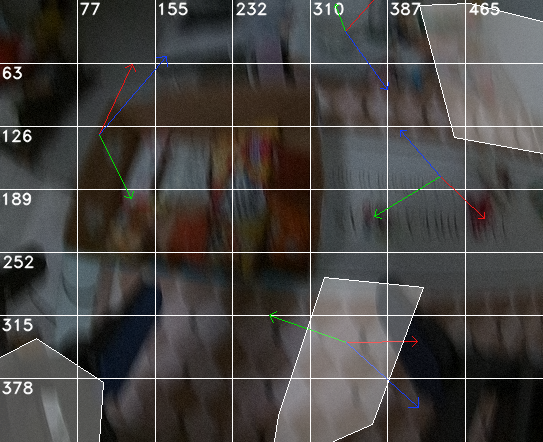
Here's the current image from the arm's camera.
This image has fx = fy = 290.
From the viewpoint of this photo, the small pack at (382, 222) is 0.362 m away.
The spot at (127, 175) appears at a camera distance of 0.450 m.
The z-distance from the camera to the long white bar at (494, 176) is 0.364 m.
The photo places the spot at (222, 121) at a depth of 0.420 m.
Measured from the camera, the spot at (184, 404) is 0.335 m away.
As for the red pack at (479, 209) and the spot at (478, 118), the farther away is the spot at (478, 118).
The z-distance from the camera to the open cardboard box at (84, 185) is 0.352 m.
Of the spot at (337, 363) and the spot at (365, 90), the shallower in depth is the spot at (337, 363).
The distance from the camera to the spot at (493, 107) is 0.437 m.
